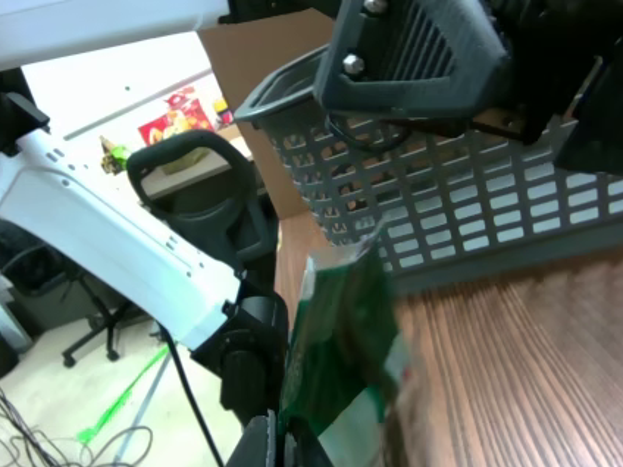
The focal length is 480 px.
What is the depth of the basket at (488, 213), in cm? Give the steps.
Real size ≈ 38.5 cm
Edge pixels: (272, 143), (615, 245)
Size in pixels = sqrt((615 - 272)^2 + (245 - 143)^2) = 358 px
Distance from the camera = focal length * real size / size in pixels = 480 * 38.5 / 358 = 51.6 cm
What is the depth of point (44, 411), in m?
2.300
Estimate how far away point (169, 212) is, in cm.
209.4
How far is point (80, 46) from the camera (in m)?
0.287
